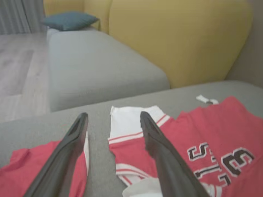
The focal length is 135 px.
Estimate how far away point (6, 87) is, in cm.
111.2
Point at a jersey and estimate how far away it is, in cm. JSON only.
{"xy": [211, 132], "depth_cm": 29.2}
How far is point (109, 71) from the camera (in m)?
0.594
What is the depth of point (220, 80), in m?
0.700
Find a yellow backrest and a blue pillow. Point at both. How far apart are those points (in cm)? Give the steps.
Yellow backrest: at (179, 41), depth ≈ 61.5 cm
Blue pillow: at (69, 20), depth ≈ 133.2 cm
Difference in the image plane ≈ 93.2 cm
Depth difference = 133.2 - 61.5 = 71.7 cm
Distance = sqrt(difference in the image plane^2 + depth difference^2) = sqrt(93.2^2 + 71.7^2) = 117.6 cm
